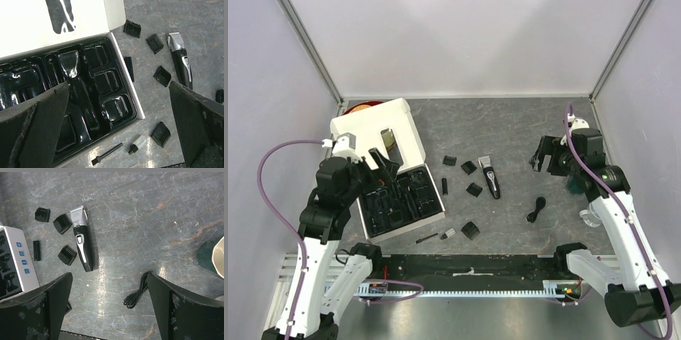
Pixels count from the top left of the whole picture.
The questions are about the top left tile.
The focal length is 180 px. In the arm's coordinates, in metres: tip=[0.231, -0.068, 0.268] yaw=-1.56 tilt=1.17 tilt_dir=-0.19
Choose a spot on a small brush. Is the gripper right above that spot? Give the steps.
Small brush: pixel (107, 154)
Where the gripper would land: (72, 98)
Gap right in the picture ~ 0.091 m
Gap up in the picture ~ -0.119 m
Picture right, in the arm's axes = (cos(yaw), sin(yaw)) = (cos(-1.56), sin(-1.56)) = (0.011, -1.000)
Picture up, in the arm's axes = (-sin(yaw), cos(yaw)) = (1.000, 0.011)
Move = gap right * picture right + gap up * picture up = 0.091 * (0.011, -1.000) + (-0.119) * (1.000, 0.011) = (-0.118, -0.092) m
Target = tip + move = (0.231, -0.068) + (-0.118, -0.092) = (0.113, -0.160) m
Distance to move = sqrt((-0.118)**2 + (-0.092)**2) = 0.150 m
Lined up (within 0.02 m)? 0.150 >= 0.02, so no
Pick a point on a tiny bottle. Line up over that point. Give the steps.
Tiny bottle: pixel (137, 144)
Where the gripper would land: (72, 98)
Gap right in the picture ~ 0.163 m
Gap up in the picture ~ -0.102 m
Picture right, in the arm's axes = (cos(yaw), sin(yaw)) = (cos(-1.56), sin(-1.56)) = (0.011, -1.000)
Picture up, in the arm's axes = (-sin(yaw), cos(yaw)) = (1.000, 0.011)
Move = gap right * picture right + gap up * picture up = 0.163 * (0.011, -1.000) + (-0.102) * (1.000, 0.011) = (-0.100, -0.164) m
Target = tip + move = (0.231, -0.068) + (-0.100, -0.164) = (0.131, -0.232) m
Distance to move = sqrt((-0.100)**2 + (-0.164)**2) = 0.192 m
Lined up before moving (within 0.02 m)? 0.192 >= 0.02, so no
